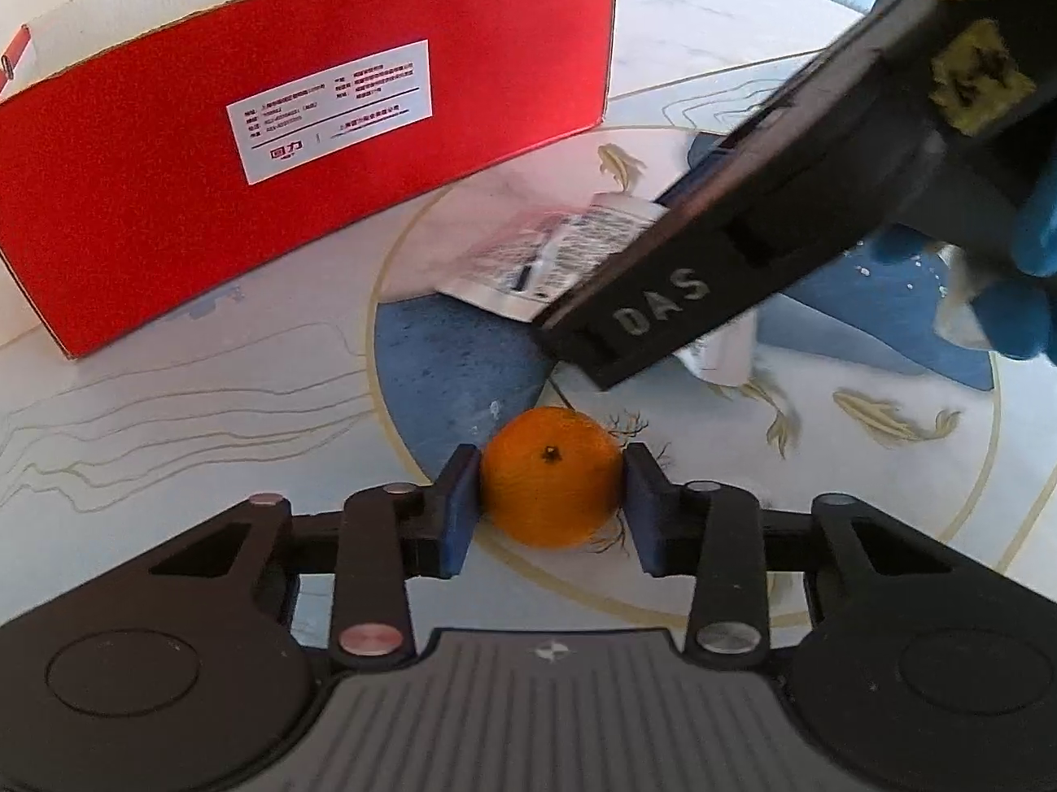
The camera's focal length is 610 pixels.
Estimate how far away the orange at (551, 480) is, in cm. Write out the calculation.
True span ≈ 3.4 cm
Edge pixels: (551, 406), (551, 550)
Apparent span = 550 - 406 = 144 px
Distance = focal length × true span / apparent span = 610 × 3.4 / 144 = 14.4 cm
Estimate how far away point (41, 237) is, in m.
0.16
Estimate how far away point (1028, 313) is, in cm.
10.0
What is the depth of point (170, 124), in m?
0.17
